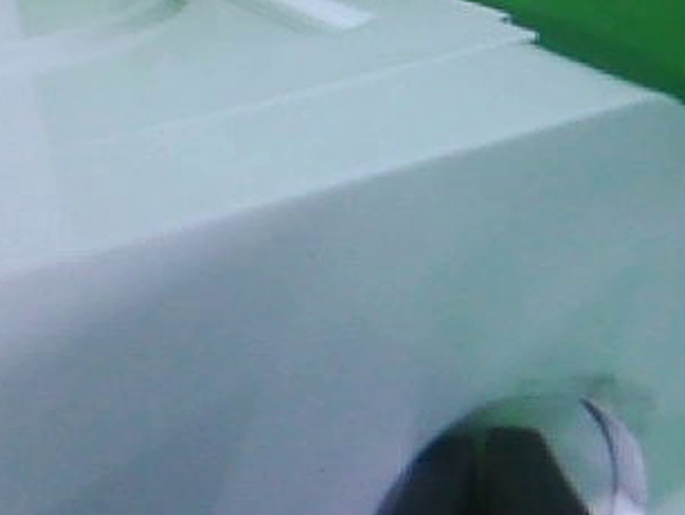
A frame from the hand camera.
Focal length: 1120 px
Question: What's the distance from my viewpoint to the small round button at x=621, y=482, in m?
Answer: 0.123 m

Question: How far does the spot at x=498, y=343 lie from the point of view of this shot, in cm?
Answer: 11.2 cm

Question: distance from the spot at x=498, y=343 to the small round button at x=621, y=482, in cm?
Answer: 2.5 cm

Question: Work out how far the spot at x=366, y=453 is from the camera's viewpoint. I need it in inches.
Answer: 4.3 in

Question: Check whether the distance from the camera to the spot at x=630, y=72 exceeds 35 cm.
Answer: no

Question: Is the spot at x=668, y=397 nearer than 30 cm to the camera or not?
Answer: yes

